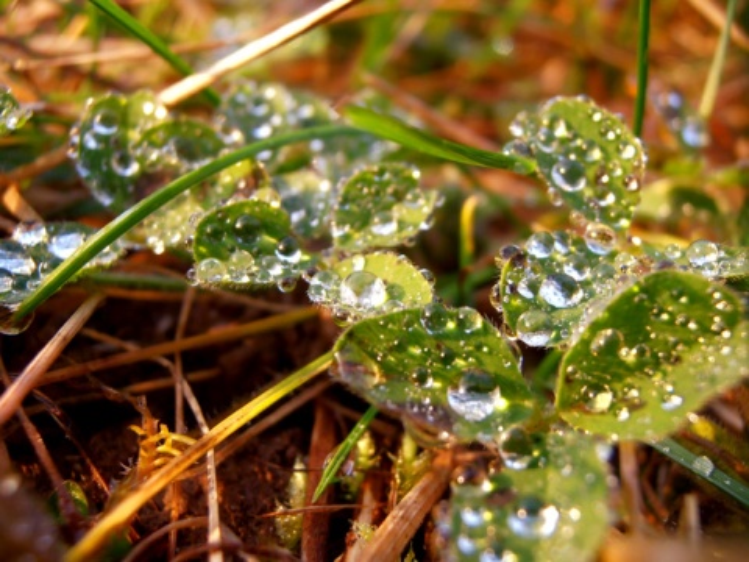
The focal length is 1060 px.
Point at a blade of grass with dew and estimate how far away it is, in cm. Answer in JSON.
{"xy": [159, 203], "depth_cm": 5.9}
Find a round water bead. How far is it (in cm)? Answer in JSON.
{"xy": [475, 395], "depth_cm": 5.3}
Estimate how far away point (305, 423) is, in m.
0.063
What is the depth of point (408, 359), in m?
0.053
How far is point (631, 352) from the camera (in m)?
0.052
